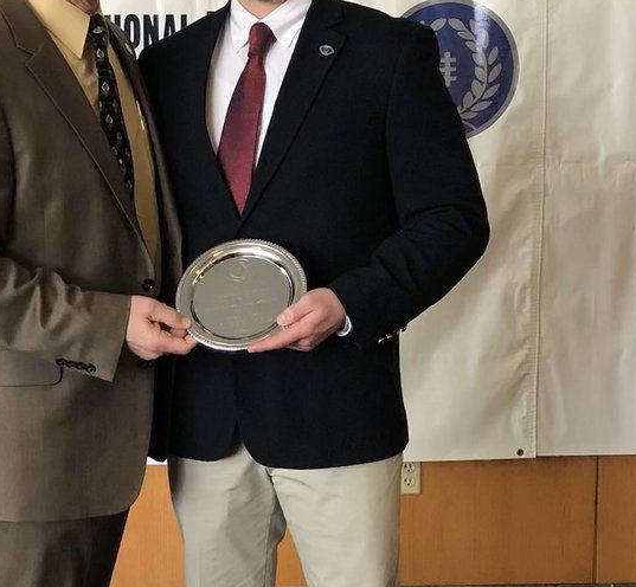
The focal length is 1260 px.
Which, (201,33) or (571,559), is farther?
(571,559)

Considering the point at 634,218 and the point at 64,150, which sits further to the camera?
the point at 634,218

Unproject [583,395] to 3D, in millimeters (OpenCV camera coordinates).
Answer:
(732, 287, 3590)

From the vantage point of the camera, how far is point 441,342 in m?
3.50

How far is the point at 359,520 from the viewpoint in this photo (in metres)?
2.08

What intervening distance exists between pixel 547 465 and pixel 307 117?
1935 millimetres

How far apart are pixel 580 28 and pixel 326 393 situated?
1.79 meters

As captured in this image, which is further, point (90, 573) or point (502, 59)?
point (502, 59)

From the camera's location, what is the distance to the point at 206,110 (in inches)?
83.4

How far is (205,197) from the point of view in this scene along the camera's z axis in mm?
2074

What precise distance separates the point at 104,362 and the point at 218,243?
0.31 metres

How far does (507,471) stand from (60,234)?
2083 millimetres

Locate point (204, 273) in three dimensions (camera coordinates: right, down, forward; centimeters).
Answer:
(-18, -3, 197)

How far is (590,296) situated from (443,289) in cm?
161

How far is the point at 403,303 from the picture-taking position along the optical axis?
199cm

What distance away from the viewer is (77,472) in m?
1.93

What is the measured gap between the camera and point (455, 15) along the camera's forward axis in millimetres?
3405

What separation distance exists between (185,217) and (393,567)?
0.69 metres

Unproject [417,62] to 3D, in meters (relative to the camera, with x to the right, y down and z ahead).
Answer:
(0.16, -0.37, 2.09)

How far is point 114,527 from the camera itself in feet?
6.90

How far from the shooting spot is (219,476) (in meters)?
2.13
